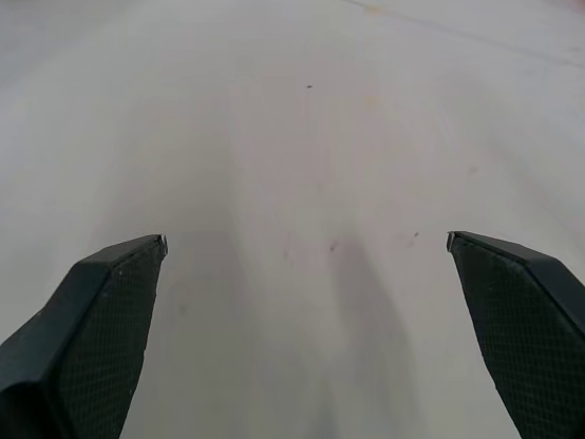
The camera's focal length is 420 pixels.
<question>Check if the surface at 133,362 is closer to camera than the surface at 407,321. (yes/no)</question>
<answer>yes</answer>
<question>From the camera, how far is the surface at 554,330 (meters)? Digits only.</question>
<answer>0.06</answer>
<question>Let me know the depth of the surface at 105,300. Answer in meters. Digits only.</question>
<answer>0.07</answer>
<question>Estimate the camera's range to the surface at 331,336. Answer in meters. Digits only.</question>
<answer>0.15</answer>
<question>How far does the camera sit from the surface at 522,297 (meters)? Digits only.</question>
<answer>0.07</answer>
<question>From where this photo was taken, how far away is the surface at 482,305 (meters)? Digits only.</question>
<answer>0.09</answer>
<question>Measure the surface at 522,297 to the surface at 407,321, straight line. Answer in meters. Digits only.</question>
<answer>0.08</answer>
